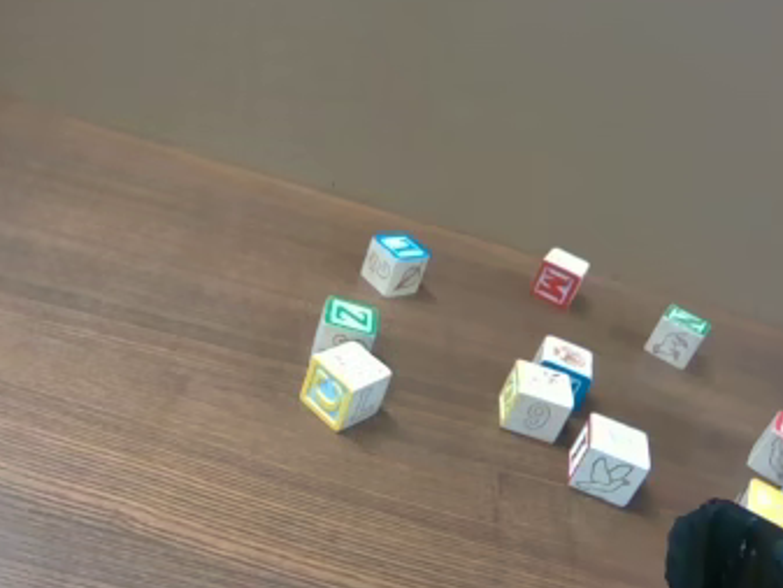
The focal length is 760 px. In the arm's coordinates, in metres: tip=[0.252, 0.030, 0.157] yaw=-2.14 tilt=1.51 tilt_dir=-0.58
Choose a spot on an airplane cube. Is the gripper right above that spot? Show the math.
Airplane cube: at (612, 447)
Where the gripper would land: below the picture
Gap right in the picture ≈ 0.184 m
Gap up in the picture ≈ 0.217 m
Picture right, in the arm's axes = (cos(yaw), sin(yaw)) = (cos(-2.14), sin(-2.14)) = (-0.539, -0.842)
Picture up, in the arm's axes = (-sin(yaw), cos(yaw)) = (0.842, -0.539)
Move = gap right × picture right + gap up × picture up = 0.184 × (-0.539, -0.842) + 0.217 × (0.842, -0.539) = (0.084, -0.272) m
Target = tip + move = (0.252, 0.030) + (0.084, -0.272) = (0.336, -0.242) m
Length of the move = √(0.084² + (-0.272)²) = 0.285 m
Lined up (within 0.02 m)? 0.285 ≥ 0.02, so no
